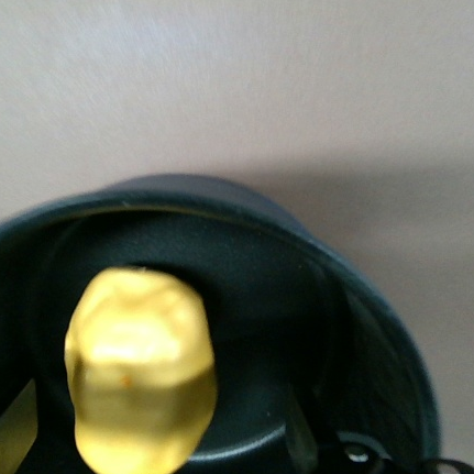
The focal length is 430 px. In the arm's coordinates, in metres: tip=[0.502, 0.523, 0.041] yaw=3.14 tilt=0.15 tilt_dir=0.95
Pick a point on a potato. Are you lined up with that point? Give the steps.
Potato: pixel (142, 373)
Spot straight below the gripper: (165, 391)
Error right in the image: about -0.007 m
Error up in the image: about 0.013 m
Image right, in the arm's axes = (cos(yaw), sin(yaw)) = (cos(3.14), sin(3.14)) = (-1.000, 0.002)
Image up, in the arm's axes = (-sin(yaw), cos(yaw)) = (-0.002, -1.000)
Move = error right * image right + error up * image up = -0.007 * (-1.000, 0.002) + 0.013 * (-0.002, -1.000) = (0.007, -0.013) m
Goal = tip + move = (0.502, 0.523) + (0.007, -0.013) = (0.509, 0.510) m
Distance to move = sqrt(0.007^2 + (-0.013)^2) = 0.015 m
Lined up (within 0.02 m)? 0.015 < 0.02, so yes
